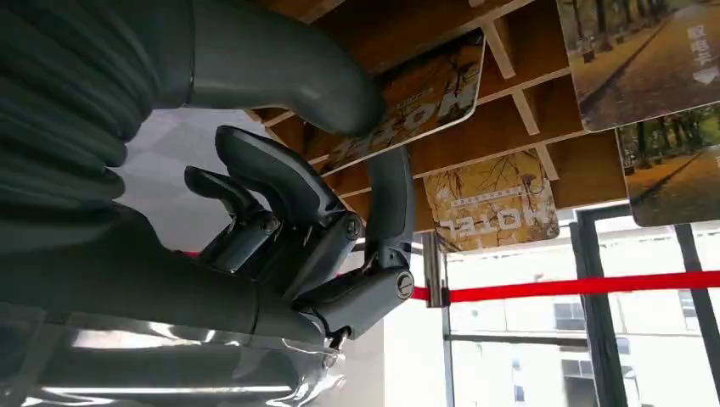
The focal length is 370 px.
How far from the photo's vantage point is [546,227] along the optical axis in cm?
12.2

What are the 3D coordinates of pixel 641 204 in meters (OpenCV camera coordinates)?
(0.082, 0.000, 0.107)

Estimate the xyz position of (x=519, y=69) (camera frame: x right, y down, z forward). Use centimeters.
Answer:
(4.0, -3.5, 9.2)

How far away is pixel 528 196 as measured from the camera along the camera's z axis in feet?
0.403

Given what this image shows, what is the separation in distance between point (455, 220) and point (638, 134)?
0.200ft

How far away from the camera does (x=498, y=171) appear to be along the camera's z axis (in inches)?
4.97

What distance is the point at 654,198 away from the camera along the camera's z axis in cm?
10.5

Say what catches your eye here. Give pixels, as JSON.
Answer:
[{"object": "hotel card", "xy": [408, 97]}]

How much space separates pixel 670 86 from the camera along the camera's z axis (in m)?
0.072

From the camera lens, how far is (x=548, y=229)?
0.121 meters

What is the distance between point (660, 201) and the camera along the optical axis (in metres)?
0.104

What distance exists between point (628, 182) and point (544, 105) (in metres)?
0.034

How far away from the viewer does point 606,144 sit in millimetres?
117

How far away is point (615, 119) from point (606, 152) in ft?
0.152
